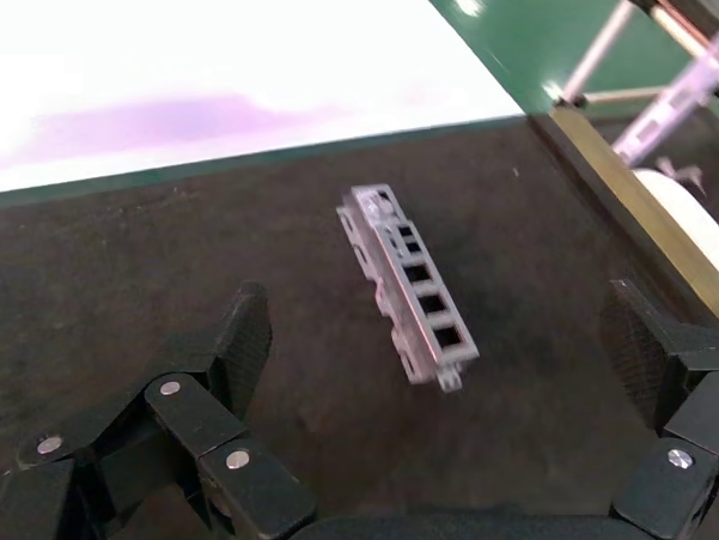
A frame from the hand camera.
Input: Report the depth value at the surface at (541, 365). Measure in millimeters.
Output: 318 millimeters
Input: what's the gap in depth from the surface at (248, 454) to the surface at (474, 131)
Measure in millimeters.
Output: 335 millimeters
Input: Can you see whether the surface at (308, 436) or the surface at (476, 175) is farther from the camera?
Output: The surface at (476, 175)
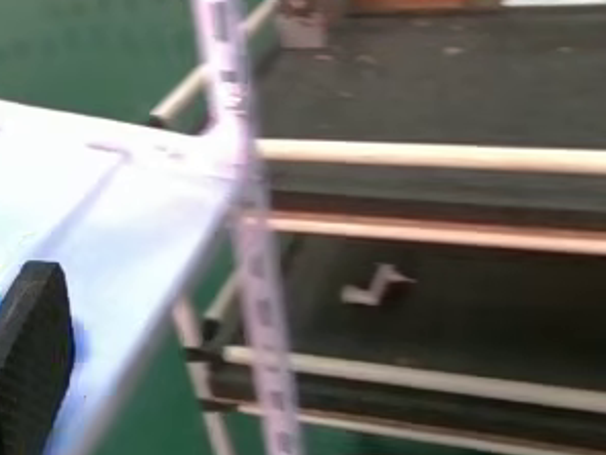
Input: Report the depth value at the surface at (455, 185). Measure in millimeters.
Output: 1177 millimeters
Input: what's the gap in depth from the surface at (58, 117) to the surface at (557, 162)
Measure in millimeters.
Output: 408 millimeters
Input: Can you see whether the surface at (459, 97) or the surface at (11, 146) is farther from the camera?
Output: The surface at (459, 97)
